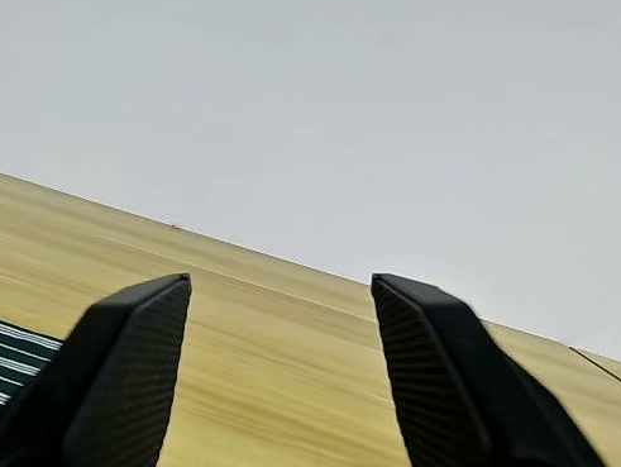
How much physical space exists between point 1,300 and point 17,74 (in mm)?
508

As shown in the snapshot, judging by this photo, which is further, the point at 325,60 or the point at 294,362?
the point at 325,60

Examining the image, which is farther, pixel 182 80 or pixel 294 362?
pixel 182 80

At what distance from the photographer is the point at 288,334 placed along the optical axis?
406 mm

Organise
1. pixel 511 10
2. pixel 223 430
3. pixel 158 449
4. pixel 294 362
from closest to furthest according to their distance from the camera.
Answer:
pixel 158 449 → pixel 223 430 → pixel 294 362 → pixel 511 10

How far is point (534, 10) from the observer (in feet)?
1.726

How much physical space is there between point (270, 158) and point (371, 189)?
6.41 inches

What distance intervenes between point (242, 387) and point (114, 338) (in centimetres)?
26.5

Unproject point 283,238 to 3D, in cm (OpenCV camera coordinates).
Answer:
(-4.4, 0.9, 62.1)

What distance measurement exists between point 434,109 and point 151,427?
0.570 meters

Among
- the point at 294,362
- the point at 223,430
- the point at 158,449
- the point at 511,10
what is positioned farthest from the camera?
the point at 511,10

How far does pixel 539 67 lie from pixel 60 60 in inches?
28.60

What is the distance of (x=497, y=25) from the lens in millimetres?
534

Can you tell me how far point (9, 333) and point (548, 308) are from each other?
0.685 metres

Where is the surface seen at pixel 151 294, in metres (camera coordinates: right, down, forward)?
(-0.033, 0.012, 0.076)

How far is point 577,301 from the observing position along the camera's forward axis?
605 mm

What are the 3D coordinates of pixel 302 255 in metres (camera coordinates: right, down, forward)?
(-0.013, 0.036, 0.634)

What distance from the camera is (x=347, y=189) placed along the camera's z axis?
0.595 metres

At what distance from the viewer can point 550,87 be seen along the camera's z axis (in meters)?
0.544

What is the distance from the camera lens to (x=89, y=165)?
2.144 ft

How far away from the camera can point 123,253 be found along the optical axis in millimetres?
496

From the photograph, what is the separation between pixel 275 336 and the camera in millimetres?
395

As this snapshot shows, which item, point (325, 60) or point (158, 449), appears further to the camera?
point (325, 60)
